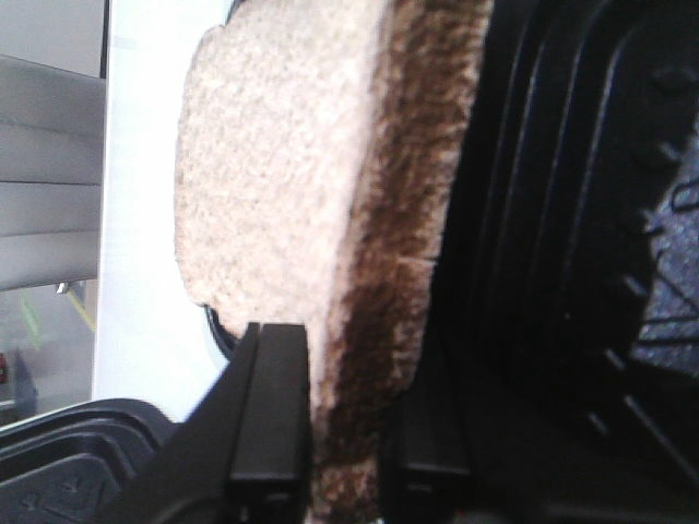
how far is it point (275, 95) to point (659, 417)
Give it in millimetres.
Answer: 102 mm or so.
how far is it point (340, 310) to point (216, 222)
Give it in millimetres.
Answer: 91 mm or so.
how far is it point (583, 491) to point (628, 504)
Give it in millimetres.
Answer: 5 mm or so.
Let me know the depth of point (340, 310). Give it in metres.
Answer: Depth: 0.084 m.
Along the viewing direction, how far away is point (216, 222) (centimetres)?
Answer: I'd estimate 16.4 cm.
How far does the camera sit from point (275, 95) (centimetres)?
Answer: 12.7 cm or so.
